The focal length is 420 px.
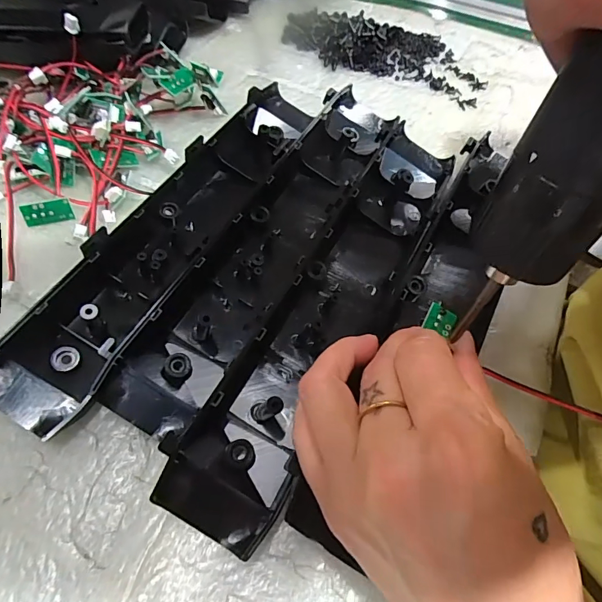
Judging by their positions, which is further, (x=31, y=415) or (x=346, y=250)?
(x=346, y=250)

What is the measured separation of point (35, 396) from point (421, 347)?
0.586ft

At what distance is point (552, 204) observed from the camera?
0.113 meters

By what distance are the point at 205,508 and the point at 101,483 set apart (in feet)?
0.171

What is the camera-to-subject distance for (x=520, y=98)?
0.346 metres

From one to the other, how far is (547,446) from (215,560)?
181 mm

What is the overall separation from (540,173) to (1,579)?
0.800 feet

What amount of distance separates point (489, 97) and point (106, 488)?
0.391 meters

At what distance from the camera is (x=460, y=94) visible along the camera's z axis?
0.352 m

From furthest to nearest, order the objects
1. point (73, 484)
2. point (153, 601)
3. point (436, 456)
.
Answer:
point (73, 484), point (153, 601), point (436, 456)

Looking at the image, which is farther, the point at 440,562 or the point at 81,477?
the point at 81,477

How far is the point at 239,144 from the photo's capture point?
0.289 m

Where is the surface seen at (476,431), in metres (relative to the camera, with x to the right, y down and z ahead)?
(0.050, 0.037, 0.119)

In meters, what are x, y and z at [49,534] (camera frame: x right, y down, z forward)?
(-0.107, 0.099, 0.177)

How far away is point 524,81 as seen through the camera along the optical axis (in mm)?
361

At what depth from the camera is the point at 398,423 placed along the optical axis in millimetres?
135

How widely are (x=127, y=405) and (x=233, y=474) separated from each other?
59 mm

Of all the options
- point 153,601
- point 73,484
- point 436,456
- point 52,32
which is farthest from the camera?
point 52,32

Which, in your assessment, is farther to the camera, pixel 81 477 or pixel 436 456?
pixel 81 477

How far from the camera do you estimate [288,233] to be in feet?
0.867

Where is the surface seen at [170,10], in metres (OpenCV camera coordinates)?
(-0.115, -0.257, 0.368)

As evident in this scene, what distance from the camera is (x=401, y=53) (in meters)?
0.380

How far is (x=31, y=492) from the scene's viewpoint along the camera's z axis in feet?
0.607
